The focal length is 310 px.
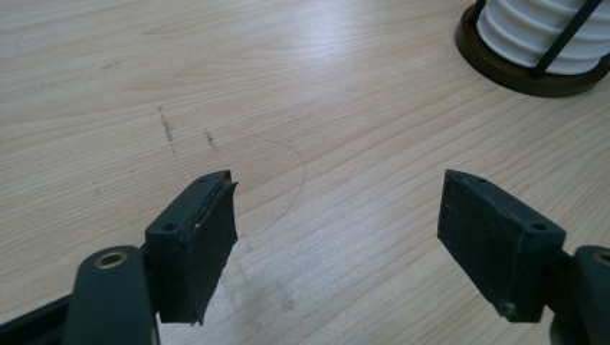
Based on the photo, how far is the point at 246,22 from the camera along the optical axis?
0.807ft

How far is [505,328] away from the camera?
13.5 cm

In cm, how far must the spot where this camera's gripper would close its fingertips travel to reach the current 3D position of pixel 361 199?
5.6

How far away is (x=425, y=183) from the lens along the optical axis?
0.173 m

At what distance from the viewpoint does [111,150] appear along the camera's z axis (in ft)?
0.576

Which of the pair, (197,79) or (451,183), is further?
(197,79)

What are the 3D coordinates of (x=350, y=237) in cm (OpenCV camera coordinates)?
(2.2, 3.2, 15.4)

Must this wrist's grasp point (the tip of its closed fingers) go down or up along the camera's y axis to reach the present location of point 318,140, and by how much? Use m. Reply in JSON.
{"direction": "up", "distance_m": 0.027}

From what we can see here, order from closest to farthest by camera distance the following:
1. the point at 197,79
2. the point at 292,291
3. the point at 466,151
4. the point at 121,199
the point at 292,291
the point at 121,199
the point at 466,151
the point at 197,79

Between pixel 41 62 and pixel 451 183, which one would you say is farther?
pixel 41 62

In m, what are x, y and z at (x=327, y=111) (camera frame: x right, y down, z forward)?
(0.014, -0.039, 0.199)

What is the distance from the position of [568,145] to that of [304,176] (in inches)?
6.53

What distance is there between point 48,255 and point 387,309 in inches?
6.17

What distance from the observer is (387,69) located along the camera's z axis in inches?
8.76

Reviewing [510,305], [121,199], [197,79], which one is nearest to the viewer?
[510,305]

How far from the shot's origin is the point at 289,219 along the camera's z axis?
0.518 feet

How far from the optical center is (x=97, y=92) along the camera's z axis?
0.198 m

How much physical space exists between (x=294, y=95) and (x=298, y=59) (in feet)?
0.120

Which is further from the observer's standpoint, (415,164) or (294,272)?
(415,164)

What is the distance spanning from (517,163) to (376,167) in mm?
85

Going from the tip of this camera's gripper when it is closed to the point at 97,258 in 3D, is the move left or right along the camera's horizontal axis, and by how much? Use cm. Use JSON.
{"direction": "left", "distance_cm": 5.2}

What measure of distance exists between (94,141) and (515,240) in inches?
8.00

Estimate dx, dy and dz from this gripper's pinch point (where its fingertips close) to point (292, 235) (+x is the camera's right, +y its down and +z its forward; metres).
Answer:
(-0.016, 0.023, 0.040)

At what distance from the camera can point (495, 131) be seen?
195 millimetres

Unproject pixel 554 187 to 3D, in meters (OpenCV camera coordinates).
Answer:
(0.141, 0.008, 0.175)

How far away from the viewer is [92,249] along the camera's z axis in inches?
5.72

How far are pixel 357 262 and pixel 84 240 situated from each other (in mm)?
130
